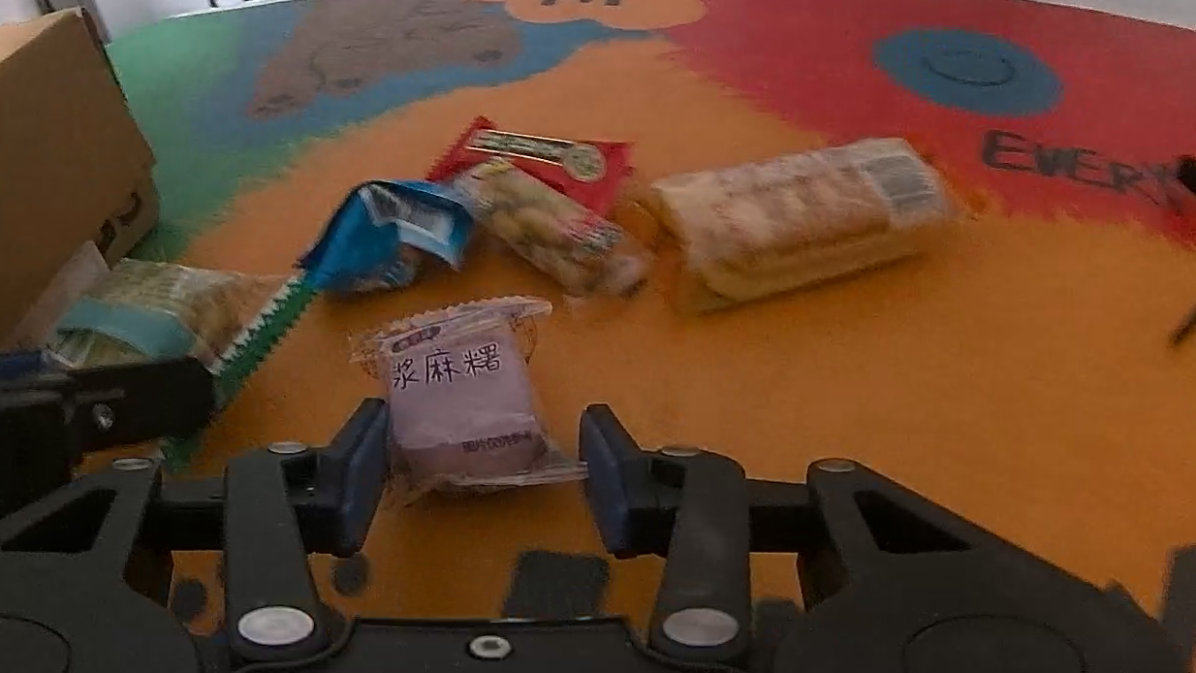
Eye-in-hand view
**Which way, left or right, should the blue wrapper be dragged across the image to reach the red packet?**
Right

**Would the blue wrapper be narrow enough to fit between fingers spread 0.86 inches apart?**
No

